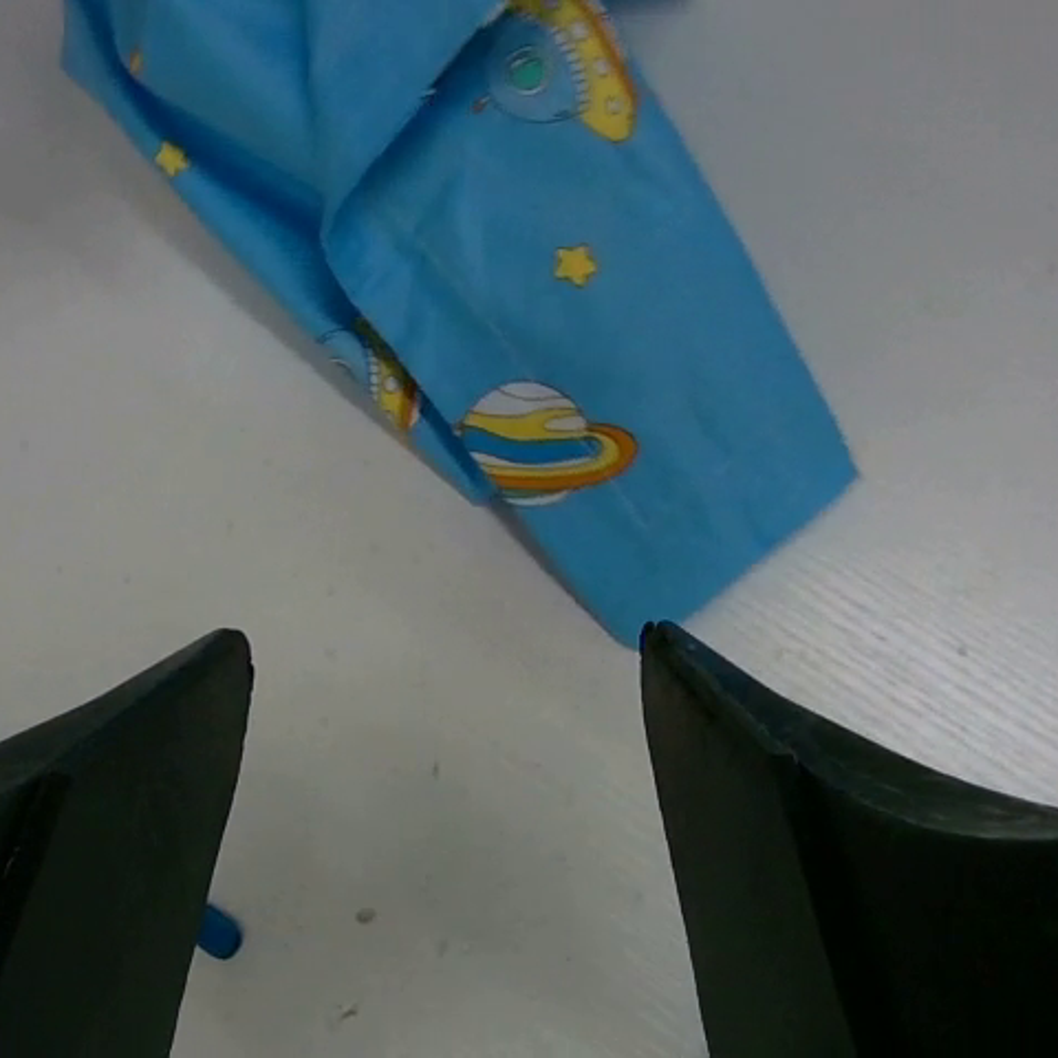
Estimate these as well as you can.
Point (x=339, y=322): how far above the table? 0.025 m
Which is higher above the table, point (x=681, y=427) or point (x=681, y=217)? point (x=681, y=217)
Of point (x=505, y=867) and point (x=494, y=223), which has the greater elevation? point (x=494, y=223)
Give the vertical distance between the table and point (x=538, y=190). 0.053 m
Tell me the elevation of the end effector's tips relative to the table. 0.116 m
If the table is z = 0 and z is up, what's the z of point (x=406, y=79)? 0.078 m
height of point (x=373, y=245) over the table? 0.051 m
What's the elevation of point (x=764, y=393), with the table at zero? 0.021 m
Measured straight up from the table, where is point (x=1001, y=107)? 0.000 m
